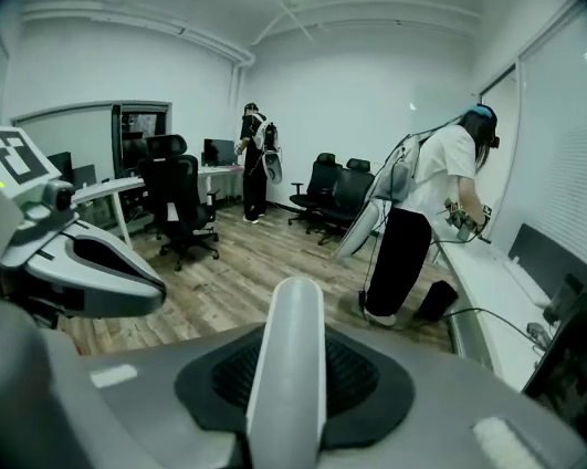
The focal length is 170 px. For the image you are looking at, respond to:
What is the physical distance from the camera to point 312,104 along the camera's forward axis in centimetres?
231.5

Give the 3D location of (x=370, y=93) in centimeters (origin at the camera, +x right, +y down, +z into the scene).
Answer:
(108.7, -202.1, 186.5)

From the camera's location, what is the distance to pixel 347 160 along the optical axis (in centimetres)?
237.8

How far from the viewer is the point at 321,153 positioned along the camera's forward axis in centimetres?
254.4

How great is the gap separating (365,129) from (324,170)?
86.1 centimetres

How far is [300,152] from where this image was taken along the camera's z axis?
270.4cm

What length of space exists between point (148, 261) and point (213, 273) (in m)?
0.793

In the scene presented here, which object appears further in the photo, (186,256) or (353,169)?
(353,169)

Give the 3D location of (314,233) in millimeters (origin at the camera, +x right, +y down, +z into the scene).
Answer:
(308, -9, 2442)

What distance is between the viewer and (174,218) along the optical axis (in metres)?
1.259

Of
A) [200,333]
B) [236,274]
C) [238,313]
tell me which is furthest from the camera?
[236,274]

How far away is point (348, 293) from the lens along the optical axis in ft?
4.574

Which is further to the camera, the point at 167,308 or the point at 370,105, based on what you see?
the point at 370,105

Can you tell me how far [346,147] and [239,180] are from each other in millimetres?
2277

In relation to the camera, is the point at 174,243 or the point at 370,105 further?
the point at 370,105

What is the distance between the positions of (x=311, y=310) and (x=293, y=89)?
3364 millimetres

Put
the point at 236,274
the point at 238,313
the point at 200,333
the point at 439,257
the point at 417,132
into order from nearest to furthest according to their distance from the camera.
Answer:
1. the point at 200,333
2. the point at 238,313
3. the point at 236,274
4. the point at 417,132
5. the point at 439,257

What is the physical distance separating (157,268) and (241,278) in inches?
34.84

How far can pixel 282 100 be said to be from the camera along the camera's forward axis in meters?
2.489

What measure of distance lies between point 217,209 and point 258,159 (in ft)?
4.250

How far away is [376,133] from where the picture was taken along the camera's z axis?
2034mm

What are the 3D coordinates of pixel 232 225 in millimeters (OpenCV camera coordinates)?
(-907, -144, 2420)

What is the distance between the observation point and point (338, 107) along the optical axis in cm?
215.8
